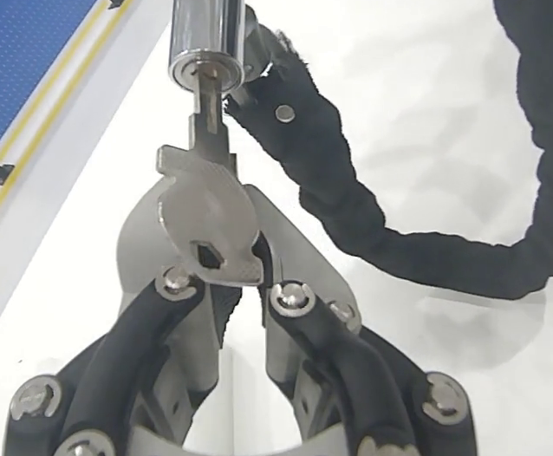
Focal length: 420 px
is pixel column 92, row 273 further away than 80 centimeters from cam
no
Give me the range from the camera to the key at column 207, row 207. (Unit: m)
0.103 meters
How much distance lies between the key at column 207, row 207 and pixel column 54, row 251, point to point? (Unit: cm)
44.5 centimeters
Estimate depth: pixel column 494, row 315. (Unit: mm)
267 millimeters
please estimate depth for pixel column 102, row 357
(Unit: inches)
3.0 inches
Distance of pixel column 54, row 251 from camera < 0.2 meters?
no
